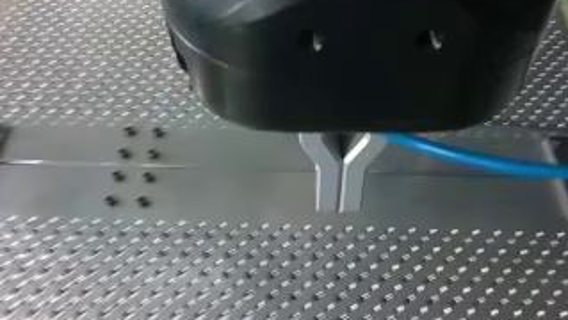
Give me the depth of the spot at pixel [305, 171].
21.8 inches or so.
Give me the direct distance from the spot at pixel [307, 210] to the spot at pixel [298, 226].
Around 0.8 inches.
Not the pixel distance, the real one: how far is the spot at pixel [244, 256] from the spot at pixel [369, 237]?
My estimate is 4.6 inches.
Tell me how far into the scene the spot at pixel [162, 180] sits, measured from the camera.
I'd estimate 21.5 inches.
Along the viewing direction, how far away is the spot at pixel [298, 226]?
Looks like 20.1 inches.
From this vantage point, how far off is the spot at pixel [307, 210]?
About 20.6 inches.
How far away from the viewer does the spot at pixel [244, 256] sit?
Somewhere near 19.4 inches.
Tell me the distance from the viewpoint to the spot at pixel [524, 118].
About 23.5 inches.
